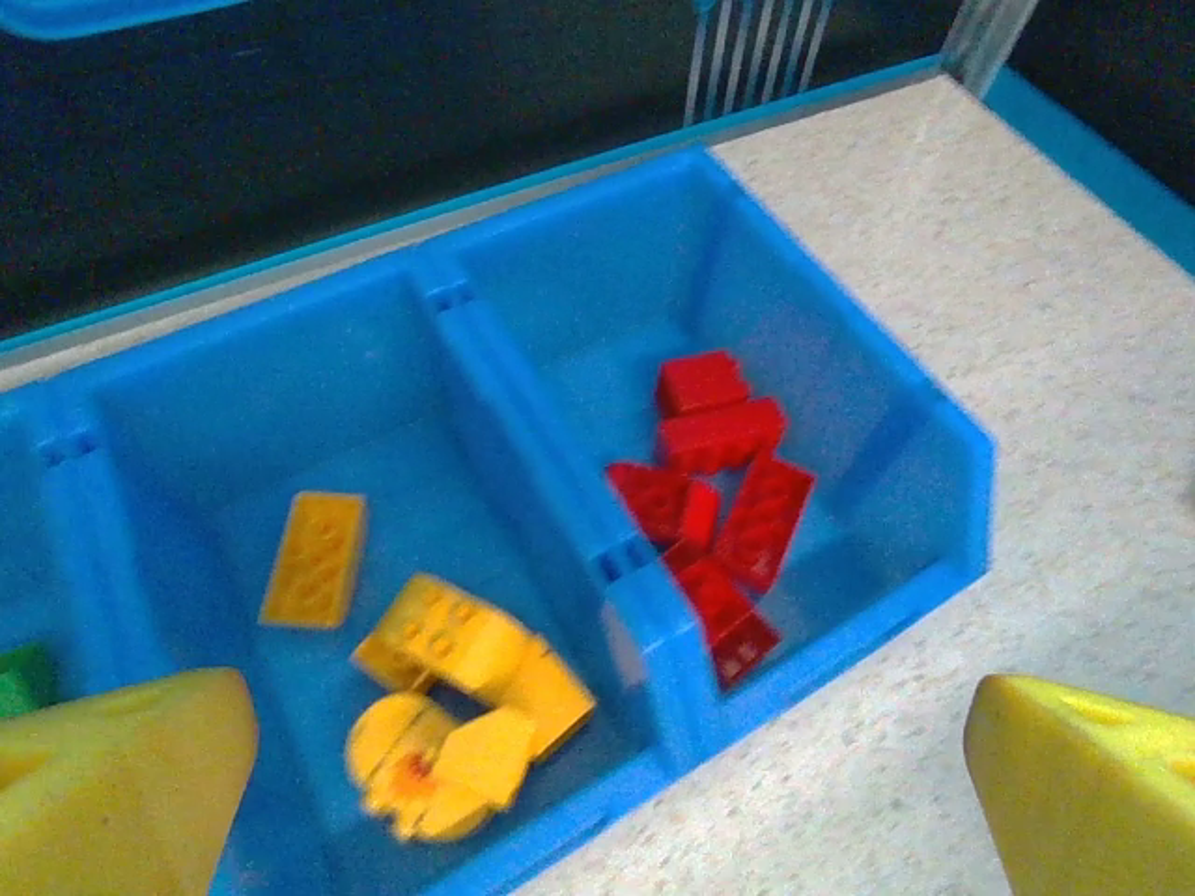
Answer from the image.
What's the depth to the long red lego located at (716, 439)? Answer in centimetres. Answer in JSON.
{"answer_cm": 36.2}
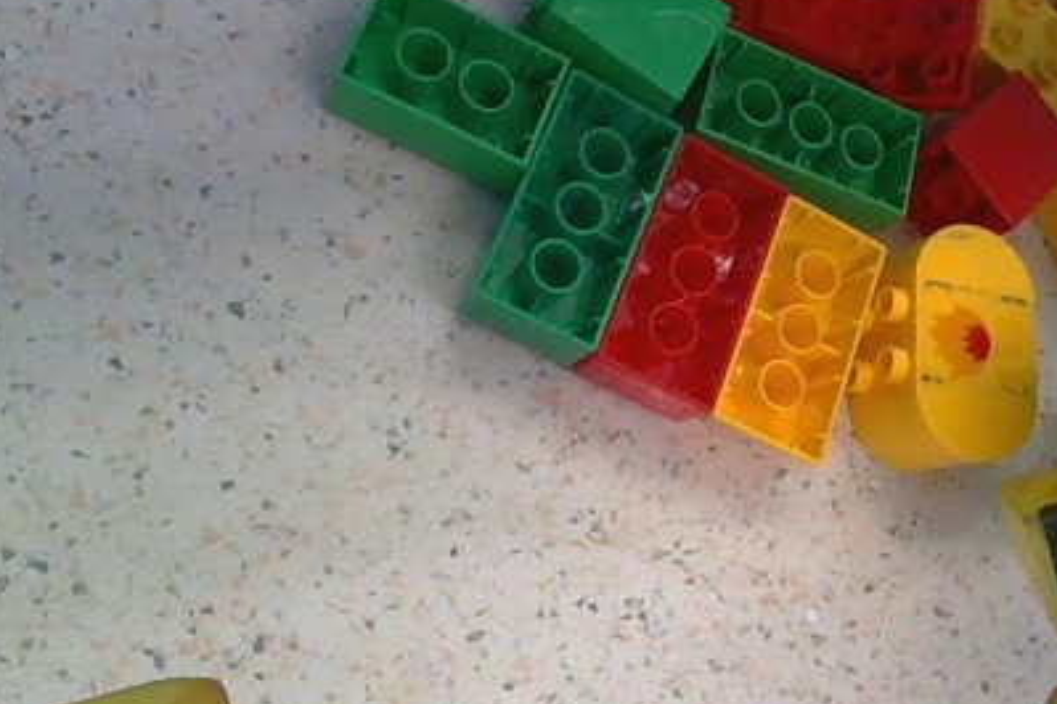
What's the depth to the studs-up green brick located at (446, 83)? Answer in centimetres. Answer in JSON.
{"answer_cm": 24.4}
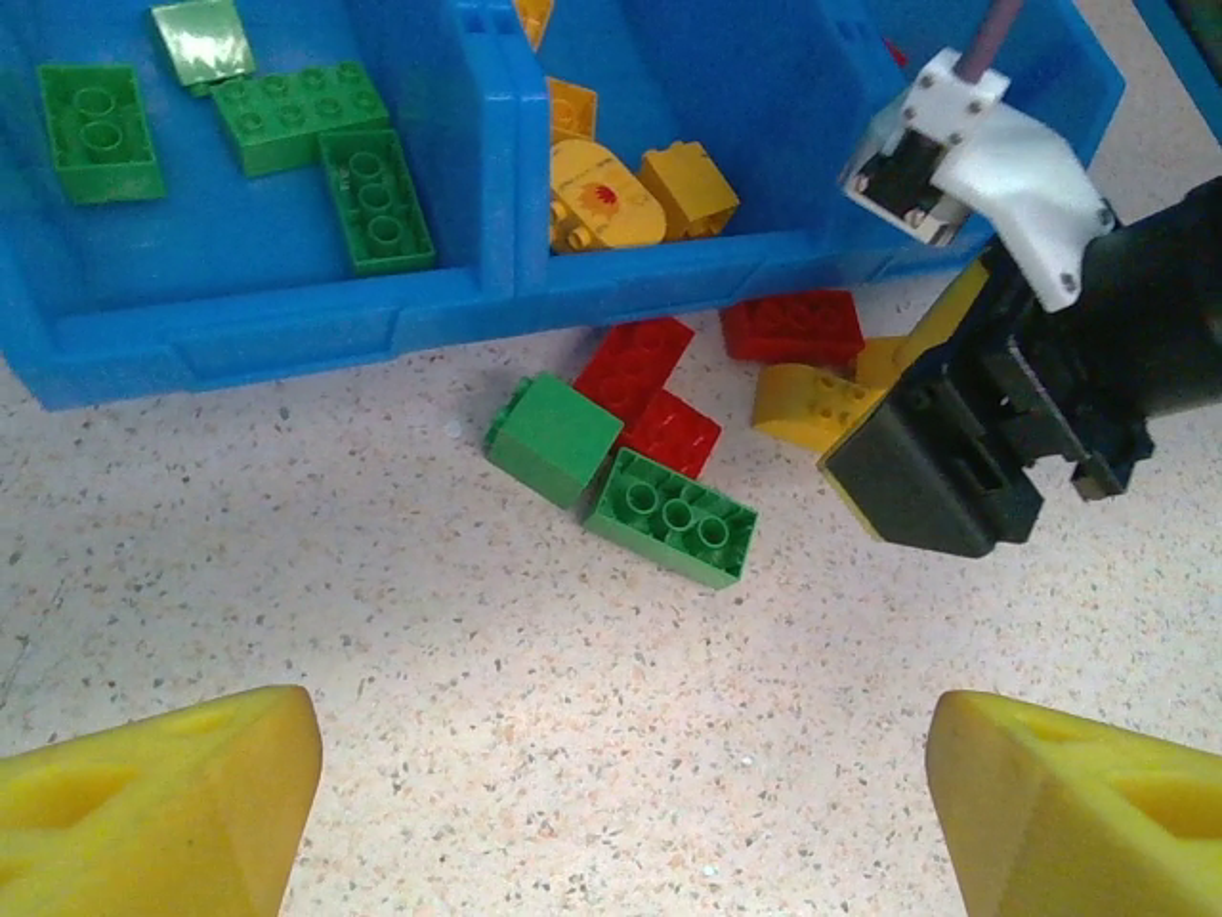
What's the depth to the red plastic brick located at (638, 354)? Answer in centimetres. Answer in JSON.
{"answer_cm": 31.6}
